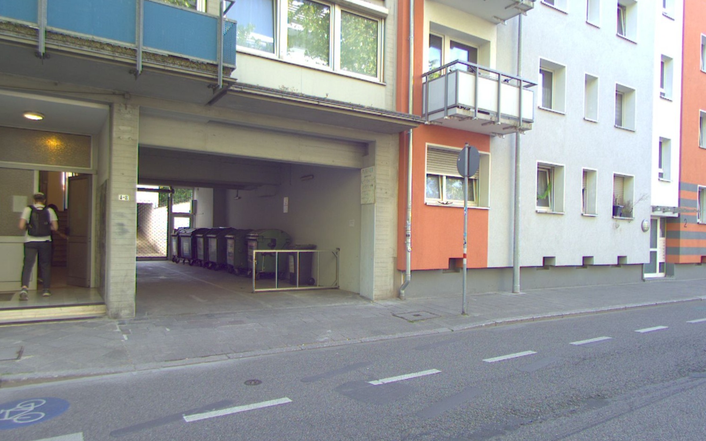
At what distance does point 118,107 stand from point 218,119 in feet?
6.35

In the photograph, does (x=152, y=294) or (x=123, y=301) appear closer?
(x=123, y=301)

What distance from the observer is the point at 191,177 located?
13763 millimetres

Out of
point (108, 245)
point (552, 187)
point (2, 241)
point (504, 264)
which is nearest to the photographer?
point (108, 245)

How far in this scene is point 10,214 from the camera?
27.6ft

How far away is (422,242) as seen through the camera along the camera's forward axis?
421 inches

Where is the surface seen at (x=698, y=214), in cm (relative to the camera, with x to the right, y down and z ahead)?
(1362, -20, 1921)

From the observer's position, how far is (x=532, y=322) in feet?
27.9

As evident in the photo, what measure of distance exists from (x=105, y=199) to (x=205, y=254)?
971 cm

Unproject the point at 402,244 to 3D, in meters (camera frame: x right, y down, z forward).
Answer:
(1.09, 0.53, 10.36)

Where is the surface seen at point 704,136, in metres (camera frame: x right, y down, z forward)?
(13.76, -3.16, 19.13)

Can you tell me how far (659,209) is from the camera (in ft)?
55.8

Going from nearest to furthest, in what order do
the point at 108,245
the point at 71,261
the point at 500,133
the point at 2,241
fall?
the point at 108,245, the point at 2,241, the point at 71,261, the point at 500,133

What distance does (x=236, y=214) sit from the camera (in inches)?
695

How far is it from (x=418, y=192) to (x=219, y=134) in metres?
4.57

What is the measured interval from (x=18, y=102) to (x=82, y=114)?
105 cm

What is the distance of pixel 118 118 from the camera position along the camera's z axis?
285 inches

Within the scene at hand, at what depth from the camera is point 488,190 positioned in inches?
472

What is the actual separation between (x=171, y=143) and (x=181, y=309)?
9.45 ft

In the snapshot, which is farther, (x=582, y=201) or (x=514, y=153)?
(x=582, y=201)

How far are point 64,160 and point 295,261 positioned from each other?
5294 mm

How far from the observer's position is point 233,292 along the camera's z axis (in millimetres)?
9688

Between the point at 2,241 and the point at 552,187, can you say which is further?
the point at 552,187
